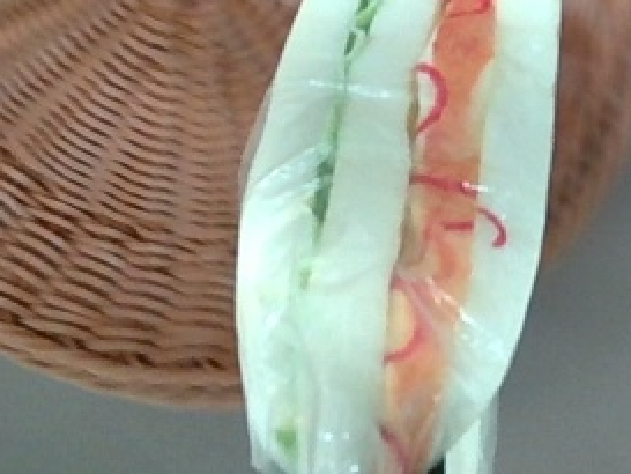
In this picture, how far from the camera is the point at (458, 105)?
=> Seen from the camera, the point at (458, 105) lies at a depth of 13.6 cm.
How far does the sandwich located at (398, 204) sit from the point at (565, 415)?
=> Measured in 3D, the distance from the point at (565, 415) to the sandwich located at (398, 204) is 23.4 cm.
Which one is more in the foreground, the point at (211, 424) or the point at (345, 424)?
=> Out of the point at (211, 424) and the point at (345, 424), closest to the camera is the point at (345, 424).
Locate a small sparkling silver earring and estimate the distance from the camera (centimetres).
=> The camera can't see the small sparkling silver earring from here.
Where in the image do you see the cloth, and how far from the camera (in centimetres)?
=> No cloth in view, so I can't say.
